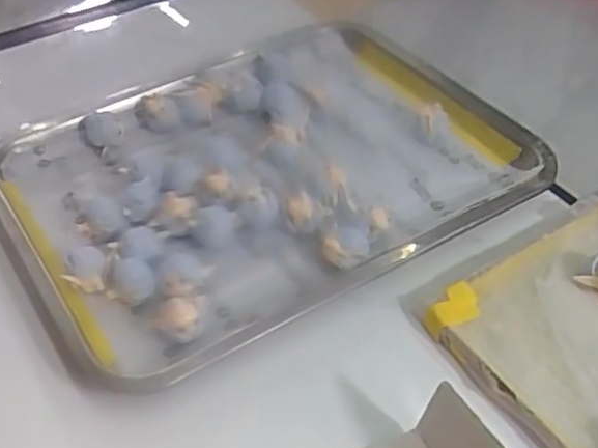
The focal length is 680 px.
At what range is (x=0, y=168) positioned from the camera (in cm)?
47.1

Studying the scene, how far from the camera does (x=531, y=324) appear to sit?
410mm

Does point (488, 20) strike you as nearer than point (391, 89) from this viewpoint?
No

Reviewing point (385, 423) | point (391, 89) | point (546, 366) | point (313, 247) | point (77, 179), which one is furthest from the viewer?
point (391, 89)

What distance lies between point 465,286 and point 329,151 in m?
0.150

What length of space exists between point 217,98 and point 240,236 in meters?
0.150

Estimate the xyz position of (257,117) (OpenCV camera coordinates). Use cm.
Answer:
(-3.5, -8.4, 54.6)

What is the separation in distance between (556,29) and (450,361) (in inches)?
15.33

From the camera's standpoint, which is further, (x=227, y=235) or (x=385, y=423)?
(x=227, y=235)

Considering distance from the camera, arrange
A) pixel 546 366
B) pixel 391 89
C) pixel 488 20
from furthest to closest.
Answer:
1. pixel 488 20
2. pixel 391 89
3. pixel 546 366

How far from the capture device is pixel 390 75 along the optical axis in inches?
22.75

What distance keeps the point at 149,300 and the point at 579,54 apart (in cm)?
44.8

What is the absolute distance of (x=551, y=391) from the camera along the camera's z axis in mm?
382

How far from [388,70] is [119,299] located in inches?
12.05

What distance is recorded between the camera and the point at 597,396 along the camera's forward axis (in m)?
0.380

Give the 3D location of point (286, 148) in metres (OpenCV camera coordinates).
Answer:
(-0.011, -0.053, 0.497)

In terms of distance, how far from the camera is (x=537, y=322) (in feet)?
1.349

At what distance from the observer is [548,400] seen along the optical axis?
1.234ft

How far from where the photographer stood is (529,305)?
1.370 feet

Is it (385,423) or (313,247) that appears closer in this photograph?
(385,423)

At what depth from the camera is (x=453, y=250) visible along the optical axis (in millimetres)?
441

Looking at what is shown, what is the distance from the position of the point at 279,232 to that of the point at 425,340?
11.7 cm

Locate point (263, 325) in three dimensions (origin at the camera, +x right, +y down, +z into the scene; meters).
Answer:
(-0.021, 0.057, 0.380)
